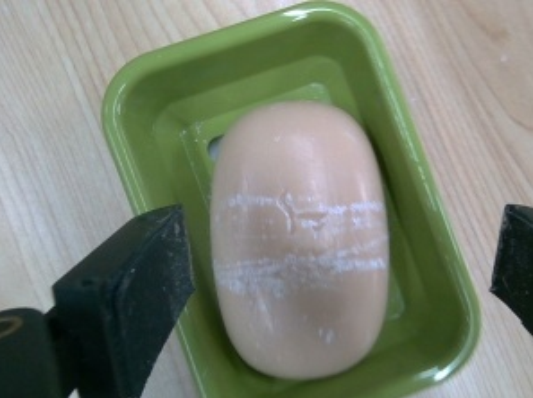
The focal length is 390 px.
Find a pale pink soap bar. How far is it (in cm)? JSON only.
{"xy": [300, 237], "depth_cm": 11.2}
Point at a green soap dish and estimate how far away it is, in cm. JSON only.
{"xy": [137, 99], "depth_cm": 12.4}
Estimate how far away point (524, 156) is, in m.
0.160
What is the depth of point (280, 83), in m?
0.145
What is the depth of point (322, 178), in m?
0.110
